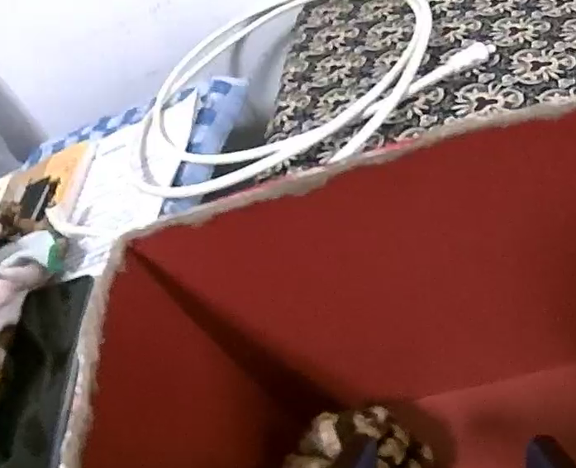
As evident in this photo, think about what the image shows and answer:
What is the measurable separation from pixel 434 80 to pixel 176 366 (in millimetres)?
266

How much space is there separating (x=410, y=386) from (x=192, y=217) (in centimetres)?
11.5

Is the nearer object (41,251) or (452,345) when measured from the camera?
(452,345)

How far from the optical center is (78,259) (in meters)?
0.447

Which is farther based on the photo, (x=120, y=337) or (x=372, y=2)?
(x=372, y=2)

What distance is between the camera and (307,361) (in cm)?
22.5

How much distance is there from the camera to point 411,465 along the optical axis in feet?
0.647

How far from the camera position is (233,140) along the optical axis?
53.6cm

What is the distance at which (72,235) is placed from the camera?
1.506 feet

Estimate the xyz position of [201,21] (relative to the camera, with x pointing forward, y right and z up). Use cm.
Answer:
(59.7, -9.6, 21.4)

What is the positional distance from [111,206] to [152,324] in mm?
315

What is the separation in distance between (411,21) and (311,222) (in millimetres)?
335

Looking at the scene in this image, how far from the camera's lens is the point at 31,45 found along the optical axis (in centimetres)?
62.7

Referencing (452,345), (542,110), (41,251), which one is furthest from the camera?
(41,251)

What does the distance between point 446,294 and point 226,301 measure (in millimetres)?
71

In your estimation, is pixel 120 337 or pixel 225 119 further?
pixel 225 119

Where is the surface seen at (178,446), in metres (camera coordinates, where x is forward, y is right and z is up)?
(0.171, -0.034, -0.060)

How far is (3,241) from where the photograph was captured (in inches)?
17.28

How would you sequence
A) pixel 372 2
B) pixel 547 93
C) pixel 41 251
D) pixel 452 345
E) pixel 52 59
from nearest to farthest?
1. pixel 452 345
2. pixel 547 93
3. pixel 41 251
4. pixel 372 2
5. pixel 52 59

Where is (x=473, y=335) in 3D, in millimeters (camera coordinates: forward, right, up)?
(207, 65, -36)

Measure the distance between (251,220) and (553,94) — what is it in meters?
0.245

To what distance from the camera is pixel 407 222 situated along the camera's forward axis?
0.171 meters

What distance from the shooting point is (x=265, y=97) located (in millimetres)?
640
